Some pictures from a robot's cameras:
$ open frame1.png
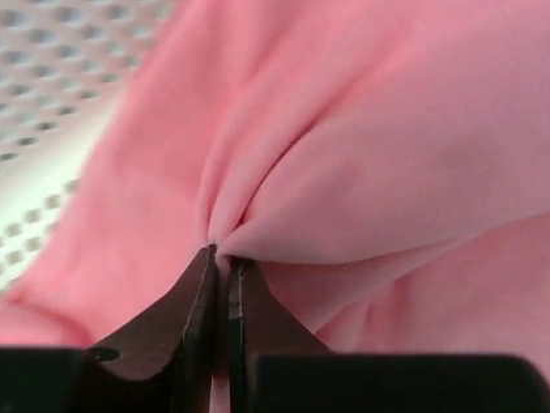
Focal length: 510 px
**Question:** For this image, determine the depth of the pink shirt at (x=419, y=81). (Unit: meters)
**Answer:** Approx. 0.135 m

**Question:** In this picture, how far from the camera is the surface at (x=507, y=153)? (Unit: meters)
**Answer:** Approx. 0.135 m

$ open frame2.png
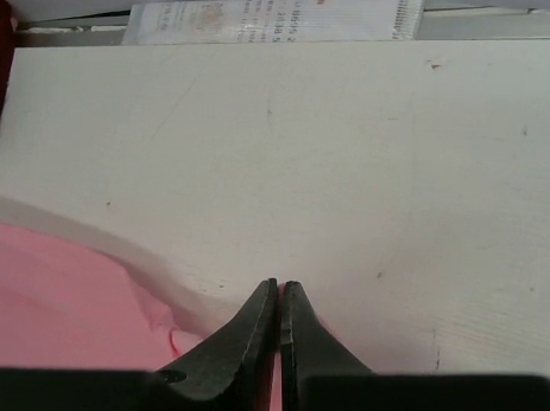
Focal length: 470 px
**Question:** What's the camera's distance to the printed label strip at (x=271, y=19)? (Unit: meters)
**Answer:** Approx. 0.439 m

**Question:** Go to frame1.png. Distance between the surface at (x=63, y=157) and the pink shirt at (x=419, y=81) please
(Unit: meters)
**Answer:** Approx. 0.147 m

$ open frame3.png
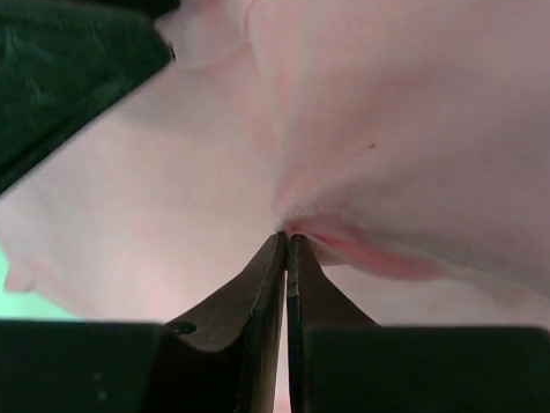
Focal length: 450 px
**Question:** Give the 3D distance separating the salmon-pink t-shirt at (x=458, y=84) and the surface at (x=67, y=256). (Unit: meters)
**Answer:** Approx. 0.324 m

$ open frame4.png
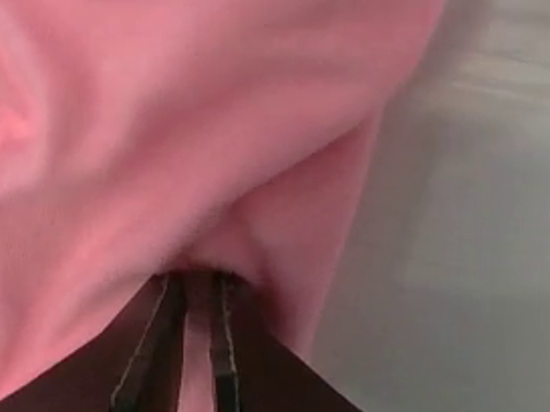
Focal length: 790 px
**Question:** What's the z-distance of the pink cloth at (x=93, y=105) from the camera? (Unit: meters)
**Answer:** Approx. 0.131 m

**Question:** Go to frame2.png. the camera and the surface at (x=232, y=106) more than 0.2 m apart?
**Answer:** Yes

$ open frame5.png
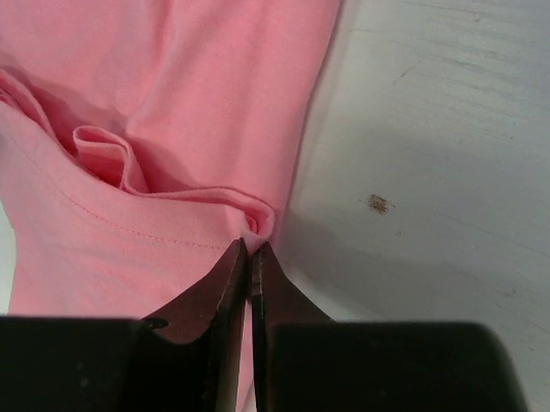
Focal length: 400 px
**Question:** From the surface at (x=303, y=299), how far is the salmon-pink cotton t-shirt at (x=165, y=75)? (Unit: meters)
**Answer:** Approx. 0.095 m

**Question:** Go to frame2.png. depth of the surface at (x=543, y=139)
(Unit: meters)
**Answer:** Approx. 0.286 m

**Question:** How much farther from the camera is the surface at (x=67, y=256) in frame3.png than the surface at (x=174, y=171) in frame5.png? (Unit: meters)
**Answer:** 0.198 m

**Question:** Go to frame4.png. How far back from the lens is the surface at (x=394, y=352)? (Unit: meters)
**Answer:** Approx. 0.139 m

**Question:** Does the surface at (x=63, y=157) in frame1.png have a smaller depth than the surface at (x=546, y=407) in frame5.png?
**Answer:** No

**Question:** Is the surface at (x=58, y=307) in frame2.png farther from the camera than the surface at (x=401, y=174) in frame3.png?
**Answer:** Yes

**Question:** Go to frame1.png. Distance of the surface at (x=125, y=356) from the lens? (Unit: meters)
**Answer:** Approx. 0.074 m

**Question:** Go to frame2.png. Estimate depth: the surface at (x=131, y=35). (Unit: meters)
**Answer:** Approx. 0.526 m

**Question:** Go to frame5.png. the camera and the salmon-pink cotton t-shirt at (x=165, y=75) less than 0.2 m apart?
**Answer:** Yes

